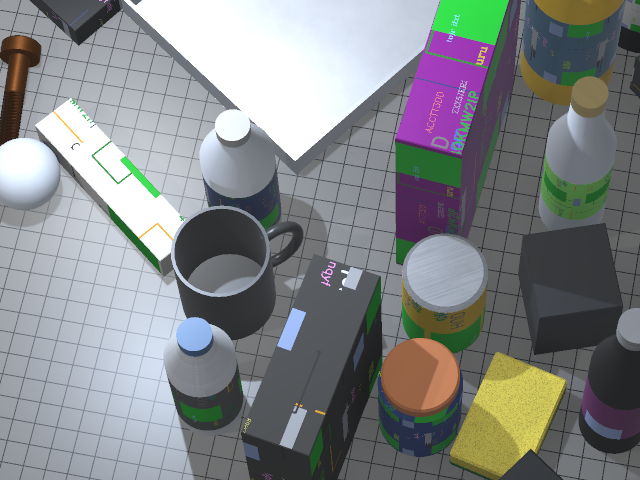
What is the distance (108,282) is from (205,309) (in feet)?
0.428

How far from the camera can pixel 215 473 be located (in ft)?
6.577

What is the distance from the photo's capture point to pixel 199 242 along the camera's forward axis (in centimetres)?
204.1

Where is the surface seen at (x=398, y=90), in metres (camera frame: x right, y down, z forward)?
(0.074, -0.141, 2.150)

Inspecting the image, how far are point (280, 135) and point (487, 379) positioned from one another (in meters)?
0.315

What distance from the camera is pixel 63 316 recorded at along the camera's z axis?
2069 mm

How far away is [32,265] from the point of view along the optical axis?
6.859 feet

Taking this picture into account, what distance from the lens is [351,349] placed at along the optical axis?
72.12 inches

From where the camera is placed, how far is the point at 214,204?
79.59 inches

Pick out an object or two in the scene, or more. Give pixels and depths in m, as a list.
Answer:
- can (444, 291): 1.948 m
- bolt (16, 81): 2.135 m

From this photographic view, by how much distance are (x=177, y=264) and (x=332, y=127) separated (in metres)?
0.210

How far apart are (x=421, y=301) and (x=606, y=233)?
178mm

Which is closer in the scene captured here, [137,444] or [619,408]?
[619,408]

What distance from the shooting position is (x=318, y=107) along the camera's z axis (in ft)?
7.029

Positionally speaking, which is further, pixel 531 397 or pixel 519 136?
pixel 519 136

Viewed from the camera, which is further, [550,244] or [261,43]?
[261,43]

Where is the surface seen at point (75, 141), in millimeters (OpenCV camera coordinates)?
(-225, -91, 2098)

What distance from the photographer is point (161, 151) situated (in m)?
2.133
